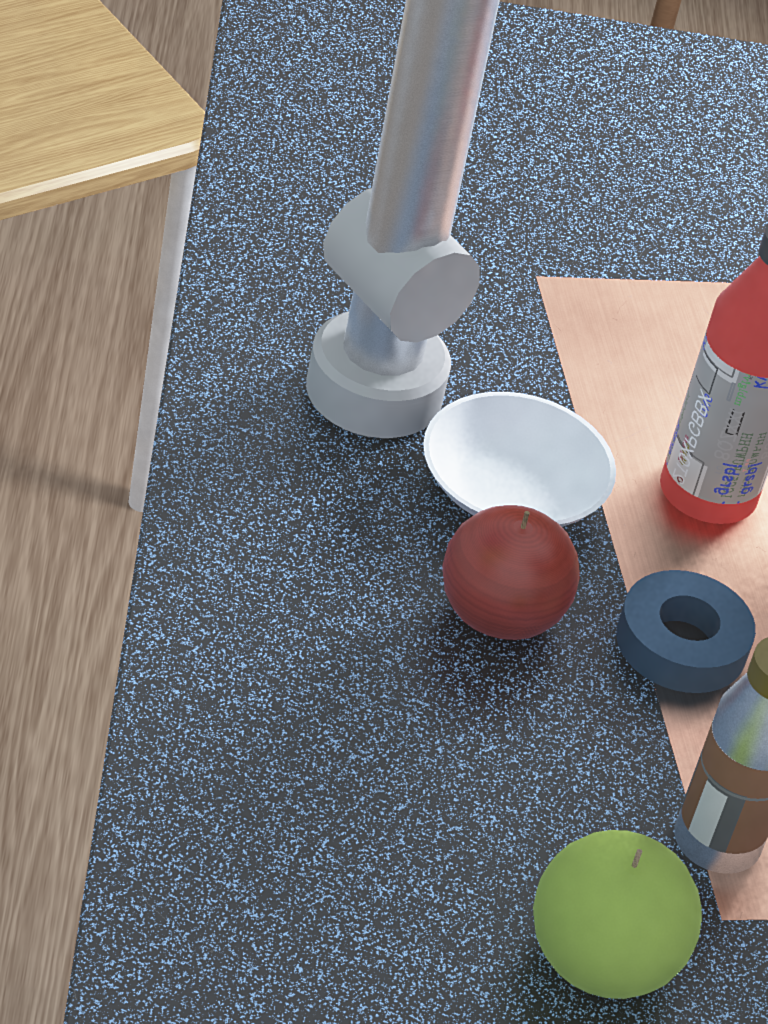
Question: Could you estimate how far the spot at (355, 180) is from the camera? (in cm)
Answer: 163

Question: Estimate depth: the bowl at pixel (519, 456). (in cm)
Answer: 146

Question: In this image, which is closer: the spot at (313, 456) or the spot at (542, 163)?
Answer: spot at (313, 456)

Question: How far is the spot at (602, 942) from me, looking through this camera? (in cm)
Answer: 117

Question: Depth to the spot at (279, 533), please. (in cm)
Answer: 140

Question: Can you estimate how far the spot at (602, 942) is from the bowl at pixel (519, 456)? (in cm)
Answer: 37

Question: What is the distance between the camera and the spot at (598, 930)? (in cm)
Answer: 117

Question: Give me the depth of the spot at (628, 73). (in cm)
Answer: 176

